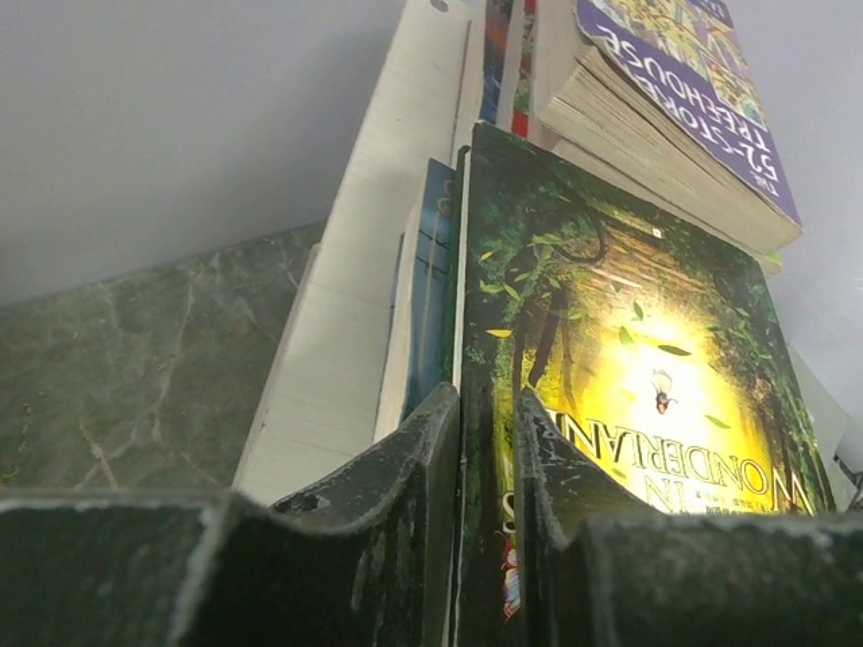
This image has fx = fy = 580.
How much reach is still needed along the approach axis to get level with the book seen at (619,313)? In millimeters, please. 43 millimeters.
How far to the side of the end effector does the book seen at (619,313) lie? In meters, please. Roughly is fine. Right 0.04 meters.
